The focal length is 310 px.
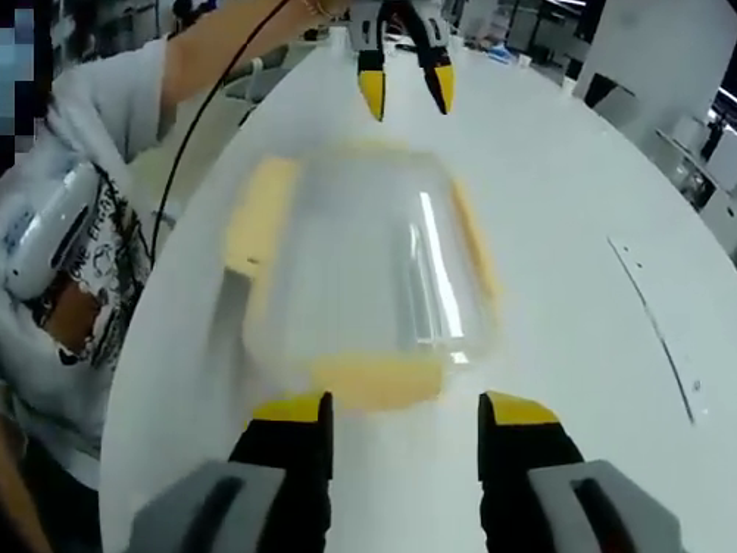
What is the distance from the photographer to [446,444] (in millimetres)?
190

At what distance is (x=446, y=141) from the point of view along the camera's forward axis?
47.1 centimetres

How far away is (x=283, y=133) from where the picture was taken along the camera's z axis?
443mm

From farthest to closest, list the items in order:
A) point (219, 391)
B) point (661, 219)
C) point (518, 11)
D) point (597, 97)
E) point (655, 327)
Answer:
point (518, 11), point (597, 97), point (661, 219), point (655, 327), point (219, 391)

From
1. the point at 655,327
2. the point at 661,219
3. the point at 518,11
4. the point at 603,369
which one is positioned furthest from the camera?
the point at 518,11

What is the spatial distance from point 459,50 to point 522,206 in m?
1.377

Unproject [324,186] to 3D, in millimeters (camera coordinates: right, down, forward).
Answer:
(-54, -107, 360)

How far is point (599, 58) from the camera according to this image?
6.065ft

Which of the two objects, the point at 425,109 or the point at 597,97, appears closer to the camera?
the point at 425,109

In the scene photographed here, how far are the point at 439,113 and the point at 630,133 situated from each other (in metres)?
2.508

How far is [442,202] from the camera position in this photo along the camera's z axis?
14.19 inches

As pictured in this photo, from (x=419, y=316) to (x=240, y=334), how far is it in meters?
0.148

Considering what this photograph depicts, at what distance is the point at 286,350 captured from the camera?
0.747 feet

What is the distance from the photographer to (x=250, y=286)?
0.261 m

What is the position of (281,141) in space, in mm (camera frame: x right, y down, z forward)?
(-135, -198, 422)

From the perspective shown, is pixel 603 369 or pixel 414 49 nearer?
pixel 603 369

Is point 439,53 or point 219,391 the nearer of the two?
point 219,391

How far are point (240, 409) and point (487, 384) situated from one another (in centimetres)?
18.6

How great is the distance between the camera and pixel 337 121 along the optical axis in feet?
1.582

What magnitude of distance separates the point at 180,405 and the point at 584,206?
0.574 metres

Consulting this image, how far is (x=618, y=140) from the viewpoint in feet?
2.405

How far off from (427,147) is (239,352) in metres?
0.393

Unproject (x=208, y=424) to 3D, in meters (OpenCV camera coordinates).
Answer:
(-0.117, 0.105, 0.183)
